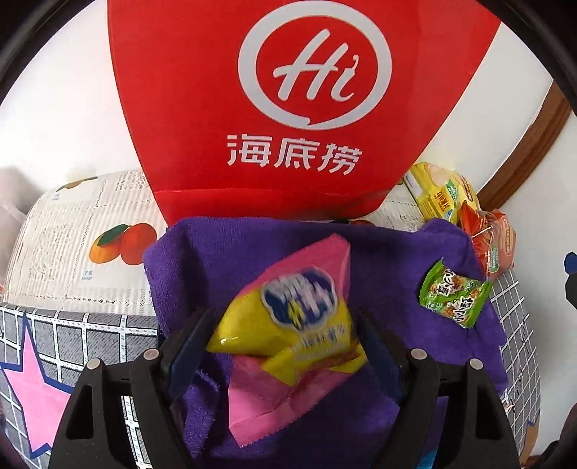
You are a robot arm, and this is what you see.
1. Along the viewing direction, how far away is the spot at pixel [365, 78] in m? Number only.
0.090
2. Give me the range from the camera to the spot at pixel [327, 165]. Report lengths in m. Number only.
0.154
3. what is distance of the spot at pixel [380, 163] to the camera
Report lengths in m. Number only.
0.158
4. what is distance of the spot at pixel [137, 352] to the camera
Report lengths in m. Number only.
0.131
5. I want to know how far the spot at pixel [338, 170] is from the camera. Report lengths in m. Number only.
0.160
6. If you measured from the camera, how much farther would the spot at pixel [422, 277] be than the spot at pixel [209, 231] in m? Number only.
0.040
7. How far apart are the spot at pixel [422, 277] and the spot at pixel [365, 78] in real space, point to point in m? Number only.
0.199
